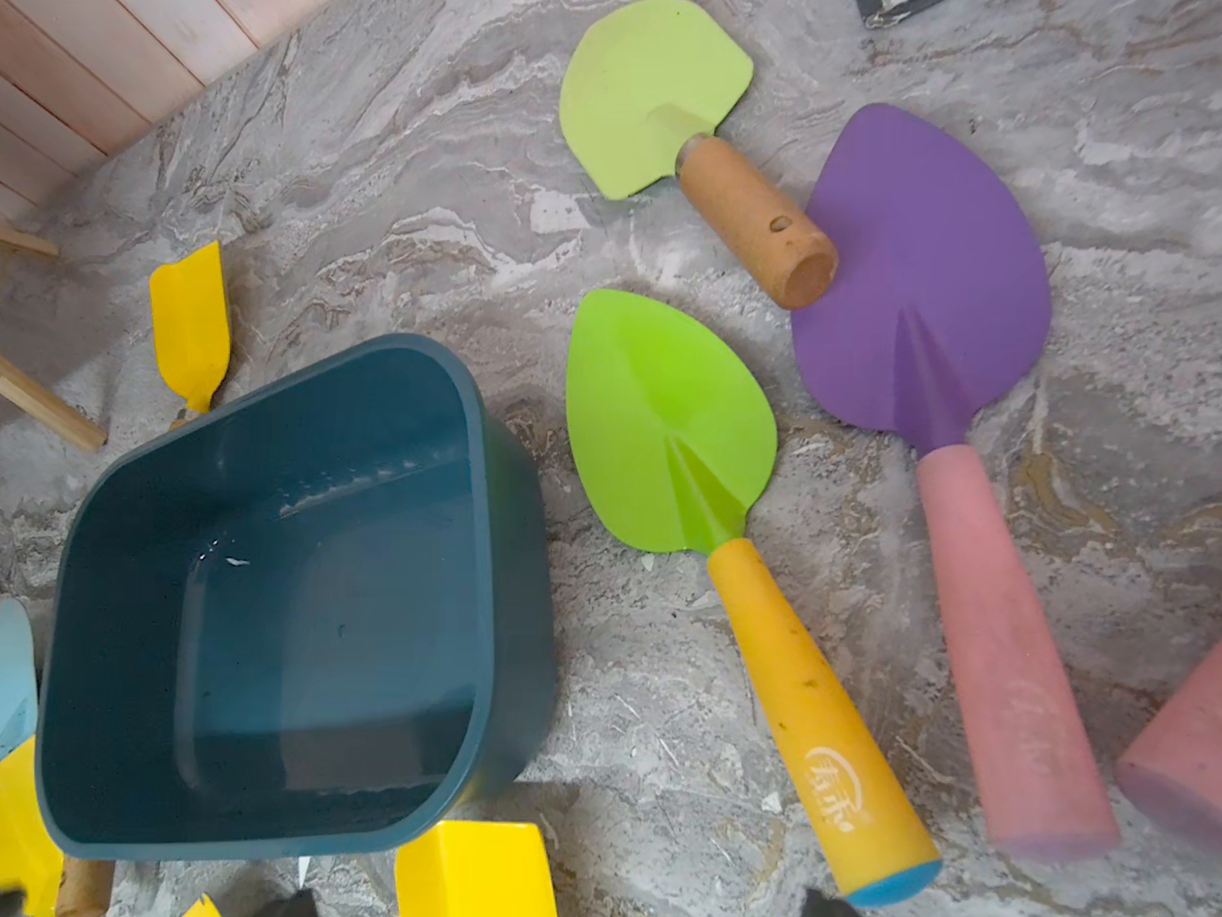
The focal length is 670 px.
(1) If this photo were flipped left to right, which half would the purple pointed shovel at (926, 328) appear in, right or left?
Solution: left
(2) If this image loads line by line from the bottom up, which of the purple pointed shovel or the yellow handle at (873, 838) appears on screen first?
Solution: the yellow handle
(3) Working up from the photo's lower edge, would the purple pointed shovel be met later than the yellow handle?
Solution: yes
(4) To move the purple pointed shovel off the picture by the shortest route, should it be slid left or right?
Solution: right
